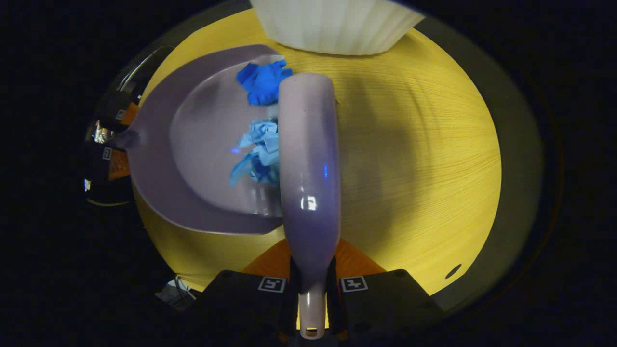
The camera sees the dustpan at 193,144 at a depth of 14.5 cm.
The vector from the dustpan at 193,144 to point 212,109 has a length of 5.4 cm.
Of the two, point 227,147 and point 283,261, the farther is point 227,147.
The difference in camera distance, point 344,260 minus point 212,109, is -4.9 cm.
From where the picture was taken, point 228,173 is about 14.6 cm away.
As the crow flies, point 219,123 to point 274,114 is 6.7 cm.
